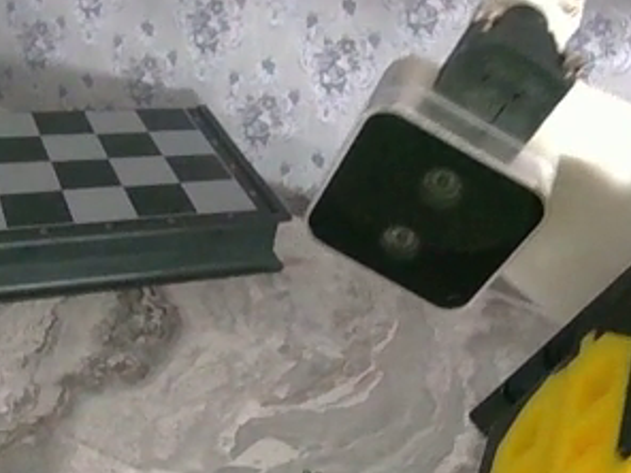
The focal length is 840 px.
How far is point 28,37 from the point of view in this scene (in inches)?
30.40

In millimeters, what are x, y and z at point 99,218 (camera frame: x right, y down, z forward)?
(-134, -11, 515)

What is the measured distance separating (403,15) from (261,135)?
16.2cm

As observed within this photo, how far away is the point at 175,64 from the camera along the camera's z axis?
0.72 m

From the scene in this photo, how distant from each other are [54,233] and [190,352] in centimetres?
10.8

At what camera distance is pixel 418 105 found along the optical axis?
6.43 inches

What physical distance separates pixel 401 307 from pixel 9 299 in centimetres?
25.0

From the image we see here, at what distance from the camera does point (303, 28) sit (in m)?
0.66

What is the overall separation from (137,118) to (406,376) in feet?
0.97

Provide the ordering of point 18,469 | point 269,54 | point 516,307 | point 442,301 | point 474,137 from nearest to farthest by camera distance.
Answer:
point 474,137
point 442,301
point 18,469
point 516,307
point 269,54

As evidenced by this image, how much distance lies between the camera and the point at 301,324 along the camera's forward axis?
0.53 m

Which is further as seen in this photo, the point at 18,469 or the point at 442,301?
the point at 18,469

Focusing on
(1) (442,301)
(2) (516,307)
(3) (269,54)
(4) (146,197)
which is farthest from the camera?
(3) (269,54)

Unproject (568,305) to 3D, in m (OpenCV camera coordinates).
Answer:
(0.057, 0.016, 0.192)

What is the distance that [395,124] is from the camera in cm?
16.3

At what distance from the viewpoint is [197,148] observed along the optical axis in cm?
62.0

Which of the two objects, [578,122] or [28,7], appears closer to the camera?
[578,122]

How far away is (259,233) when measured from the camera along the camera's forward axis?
1.819 ft

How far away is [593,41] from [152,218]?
32.2 centimetres

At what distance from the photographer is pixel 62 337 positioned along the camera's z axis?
1.559ft

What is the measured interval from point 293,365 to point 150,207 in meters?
0.14

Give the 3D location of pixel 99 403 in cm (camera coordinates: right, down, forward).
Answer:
(-11.5, 8.9, 43.6)

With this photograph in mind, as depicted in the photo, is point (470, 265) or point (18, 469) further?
point (18, 469)
